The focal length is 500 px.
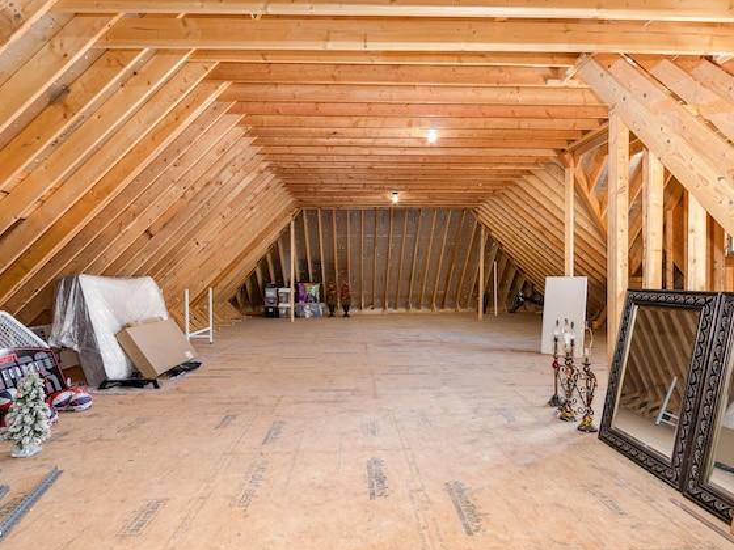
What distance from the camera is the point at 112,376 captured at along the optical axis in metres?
4.87

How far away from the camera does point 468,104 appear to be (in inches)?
199

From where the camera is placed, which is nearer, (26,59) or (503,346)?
(26,59)

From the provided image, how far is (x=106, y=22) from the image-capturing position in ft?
9.42

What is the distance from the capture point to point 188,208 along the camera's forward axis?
613 cm

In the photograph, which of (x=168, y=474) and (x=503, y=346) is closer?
(x=168, y=474)

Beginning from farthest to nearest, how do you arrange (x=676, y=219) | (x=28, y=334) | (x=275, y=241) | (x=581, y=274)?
(x=275, y=241) > (x=581, y=274) > (x=676, y=219) > (x=28, y=334)

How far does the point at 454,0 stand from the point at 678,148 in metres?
1.62

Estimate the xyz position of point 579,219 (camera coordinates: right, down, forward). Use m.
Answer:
(3.28, -0.86, 7.56)

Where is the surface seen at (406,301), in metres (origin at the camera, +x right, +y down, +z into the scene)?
(1.08, 0.73, 13.34)

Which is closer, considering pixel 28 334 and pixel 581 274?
pixel 28 334

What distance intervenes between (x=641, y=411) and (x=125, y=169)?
4276mm

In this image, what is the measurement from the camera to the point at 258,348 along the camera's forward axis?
23.6 ft

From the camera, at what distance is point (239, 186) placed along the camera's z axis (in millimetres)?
6885

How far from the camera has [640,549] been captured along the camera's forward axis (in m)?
1.92

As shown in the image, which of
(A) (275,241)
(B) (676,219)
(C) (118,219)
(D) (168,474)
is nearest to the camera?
(D) (168,474)

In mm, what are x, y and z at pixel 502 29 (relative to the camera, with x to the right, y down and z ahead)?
(924, -1671, 3359)

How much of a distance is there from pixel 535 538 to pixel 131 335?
433 centimetres

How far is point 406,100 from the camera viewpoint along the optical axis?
4.85 metres

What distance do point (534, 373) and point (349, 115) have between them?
3333mm

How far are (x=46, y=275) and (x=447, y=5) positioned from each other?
14.8 feet

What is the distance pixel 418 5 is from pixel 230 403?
323cm

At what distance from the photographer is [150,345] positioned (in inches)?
205
